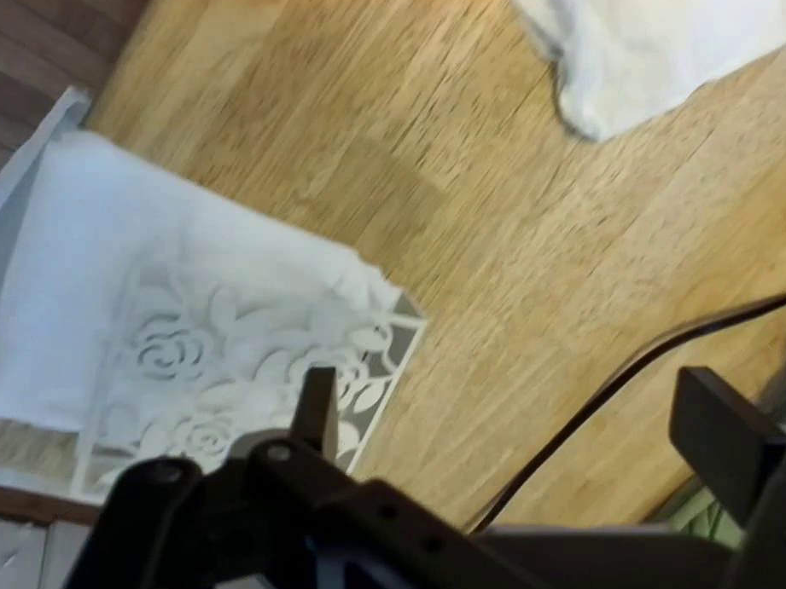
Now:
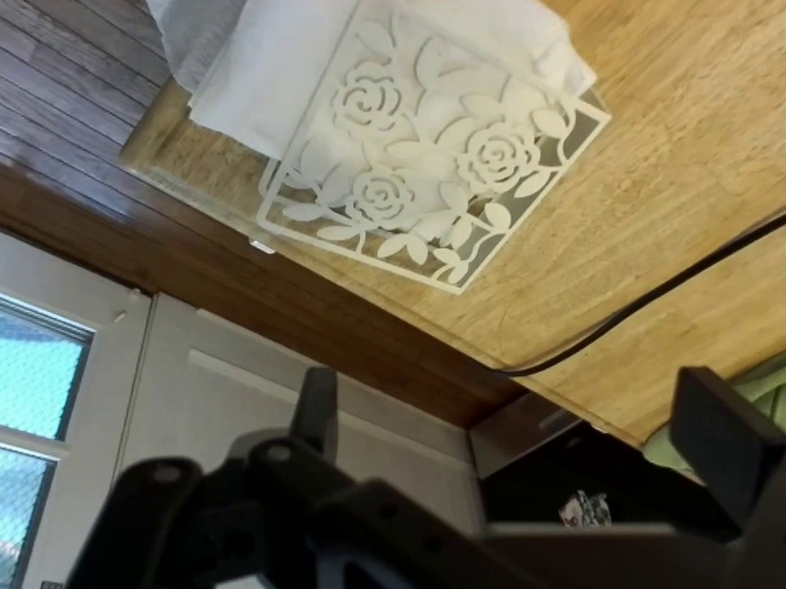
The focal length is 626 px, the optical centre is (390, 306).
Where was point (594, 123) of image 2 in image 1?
[411, 331]
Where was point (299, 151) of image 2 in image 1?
[103, 417]
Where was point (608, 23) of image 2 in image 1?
[402, 235]
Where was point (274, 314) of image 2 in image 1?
hidden
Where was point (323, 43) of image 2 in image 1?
[100, 313]
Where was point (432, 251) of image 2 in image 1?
hidden
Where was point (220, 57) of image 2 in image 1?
out of view
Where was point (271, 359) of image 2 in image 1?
hidden
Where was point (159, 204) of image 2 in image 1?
hidden
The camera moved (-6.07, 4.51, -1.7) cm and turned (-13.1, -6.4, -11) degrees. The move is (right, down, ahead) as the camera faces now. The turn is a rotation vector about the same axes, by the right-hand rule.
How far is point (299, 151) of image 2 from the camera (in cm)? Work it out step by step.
In image 1: (103, 417)
Lens distortion: small
Corrected for the turn = (103, 417) rotated by (13.1, 6.4, 11) degrees = (183, 224)
Parallax in x = 183 − 299 = -116 px
Pixels from centre = 183 − 390 = -207 px
Depth = (focal length × move right − pixels from centre × move ahead) ÷ parallax = (626 × (-6.07) − (-207) × (-1.7)) ÷ (-116) = (-3799.82 − 351.9) ÷ (-116) = -4151.72 ÷ (-116) = 35.8 cm
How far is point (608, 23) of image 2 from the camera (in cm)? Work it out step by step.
In image 1: (402, 235)
Lens distortion: small
Corrected for the turn = (402, 235) rotated by (13.1, 6.4, 11) degrees = (503, 94)
Parallax in x = 503 − 608 = -105 px
Pixels from centre = 503 − 390 = 113 px
Depth = (focal length × move right − pixels from centre × move ahead) ÷ parallax = (626 × (-6.07) − 113 × (-1.7)) ÷ (-105) = (-3799.82 − (-192.1)) ÷ (-105) = -3607.72 ÷ (-105) = 34.4 cm
